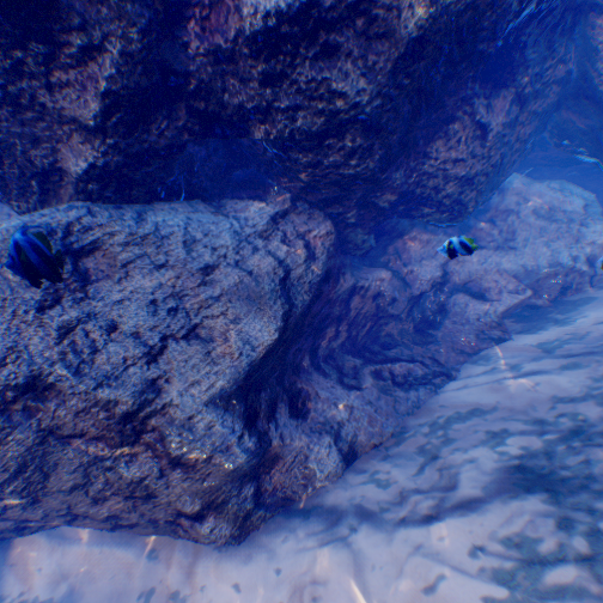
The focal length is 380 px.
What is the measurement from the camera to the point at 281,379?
4.82 m

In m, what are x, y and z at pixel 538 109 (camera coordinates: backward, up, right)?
(-5.92, 2.72, 3.35)

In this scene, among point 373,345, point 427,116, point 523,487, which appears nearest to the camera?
point 523,487

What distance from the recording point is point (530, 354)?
17.7ft

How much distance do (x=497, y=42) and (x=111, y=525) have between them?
678 centimetres

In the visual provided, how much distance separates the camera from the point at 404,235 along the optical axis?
6921 mm

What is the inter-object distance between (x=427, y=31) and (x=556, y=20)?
2.63 meters

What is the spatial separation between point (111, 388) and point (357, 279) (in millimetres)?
3961

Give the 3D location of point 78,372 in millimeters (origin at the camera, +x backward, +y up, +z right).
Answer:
(-3265, -644, -2016)

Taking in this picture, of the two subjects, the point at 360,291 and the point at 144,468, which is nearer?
the point at 144,468

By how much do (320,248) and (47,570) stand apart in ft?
16.9

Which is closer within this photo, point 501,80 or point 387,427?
point 387,427

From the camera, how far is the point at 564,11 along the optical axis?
196 inches

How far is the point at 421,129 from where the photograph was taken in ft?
15.6

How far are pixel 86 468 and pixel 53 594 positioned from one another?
1.93 meters

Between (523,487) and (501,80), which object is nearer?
(523,487)

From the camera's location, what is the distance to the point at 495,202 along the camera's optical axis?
806 cm

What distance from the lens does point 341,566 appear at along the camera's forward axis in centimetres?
324

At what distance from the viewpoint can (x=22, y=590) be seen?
4.07 meters

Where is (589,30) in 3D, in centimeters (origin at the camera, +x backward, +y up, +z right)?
(-534, 339, 359)

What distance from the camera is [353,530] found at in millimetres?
3515

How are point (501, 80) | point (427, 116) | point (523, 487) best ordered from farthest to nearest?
point (501, 80), point (427, 116), point (523, 487)

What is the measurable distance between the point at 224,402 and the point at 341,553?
176 centimetres
